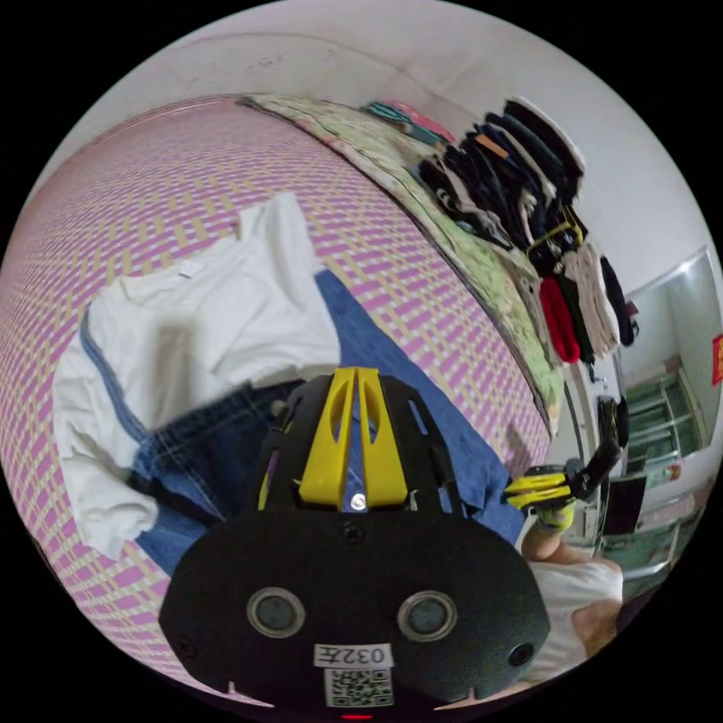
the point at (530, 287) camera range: 19 in
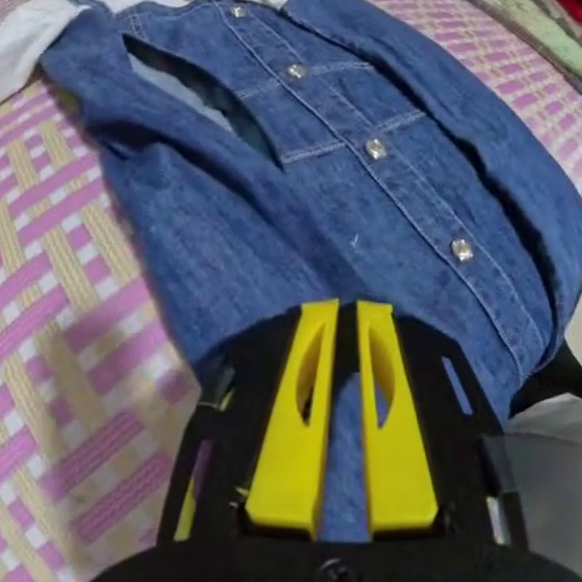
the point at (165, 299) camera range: 8 in
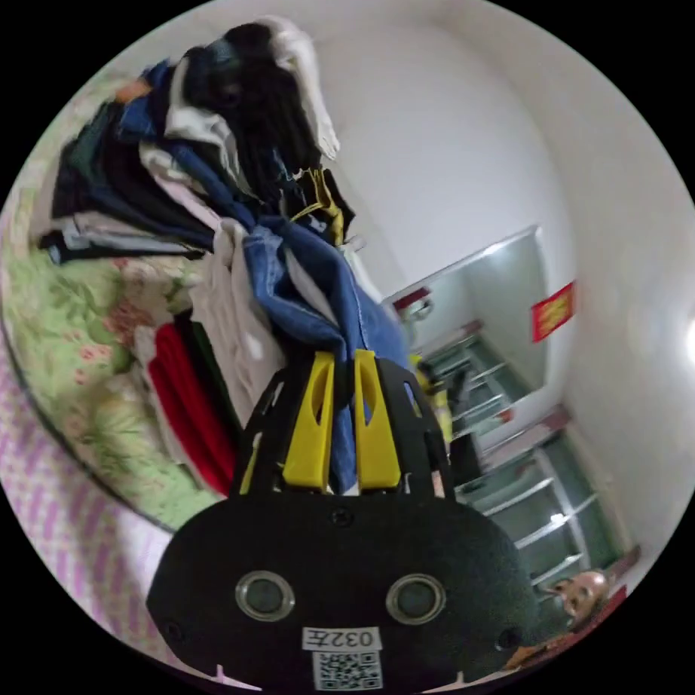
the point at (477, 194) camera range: 50 in
